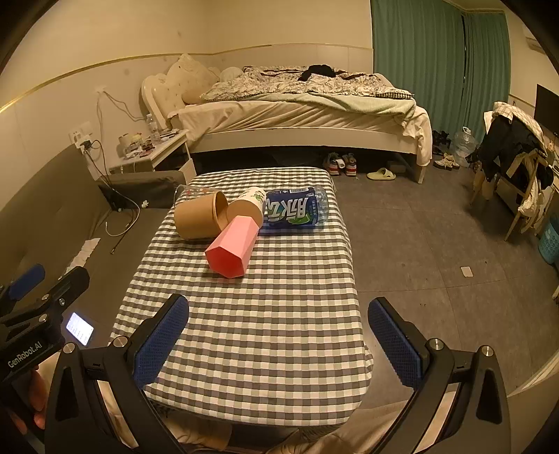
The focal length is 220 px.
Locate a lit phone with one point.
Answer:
(80, 328)

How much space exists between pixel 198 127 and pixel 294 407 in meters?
1.664

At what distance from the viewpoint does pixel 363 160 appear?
63.72 inches

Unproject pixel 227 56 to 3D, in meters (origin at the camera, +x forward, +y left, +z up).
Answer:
(2.053, 0.680, 2.348)

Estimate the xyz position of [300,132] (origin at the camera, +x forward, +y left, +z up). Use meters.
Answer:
(1.341, -0.145, 0.694)

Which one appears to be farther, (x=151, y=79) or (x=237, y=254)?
(x=151, y=79)

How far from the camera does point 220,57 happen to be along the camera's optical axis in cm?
206.3

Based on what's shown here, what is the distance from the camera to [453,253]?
37.09 inches

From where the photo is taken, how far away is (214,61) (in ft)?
6.893

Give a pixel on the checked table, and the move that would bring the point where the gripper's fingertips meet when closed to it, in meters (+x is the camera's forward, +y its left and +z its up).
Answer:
(262, 332), offset (0.141, 0.024, -0.095)

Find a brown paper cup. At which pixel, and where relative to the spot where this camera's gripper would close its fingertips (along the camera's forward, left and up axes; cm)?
(201, 217), offset (22.4, 13.5, 6.7)

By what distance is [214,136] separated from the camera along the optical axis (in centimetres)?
139.9

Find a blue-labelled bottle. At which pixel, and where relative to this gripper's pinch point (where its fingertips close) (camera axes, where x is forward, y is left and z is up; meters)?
(297, 209), offset (0.245, -0.031, 0.081)

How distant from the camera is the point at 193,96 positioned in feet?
4.717

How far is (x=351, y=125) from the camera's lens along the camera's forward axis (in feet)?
4.161

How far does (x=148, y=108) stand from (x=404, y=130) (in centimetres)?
184.5

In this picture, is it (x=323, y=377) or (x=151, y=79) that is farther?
(x=151, y=79)

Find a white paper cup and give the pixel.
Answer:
(249, 206)

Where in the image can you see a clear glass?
(190, 192)

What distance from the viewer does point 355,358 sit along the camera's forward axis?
230mm

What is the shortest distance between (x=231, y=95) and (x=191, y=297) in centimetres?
149.6

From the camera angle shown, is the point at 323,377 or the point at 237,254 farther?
the point at 237,254

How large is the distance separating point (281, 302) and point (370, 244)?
0.893 meters
